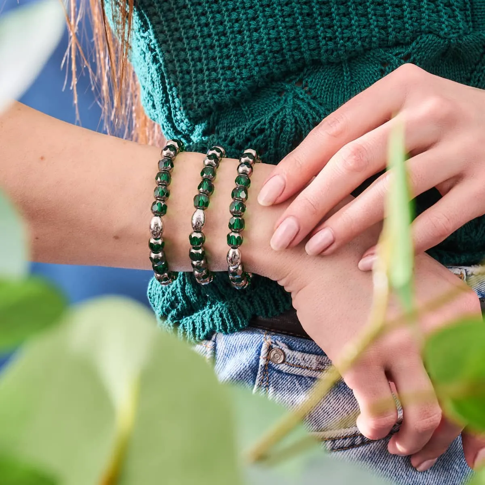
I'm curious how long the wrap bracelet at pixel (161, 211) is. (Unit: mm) 62
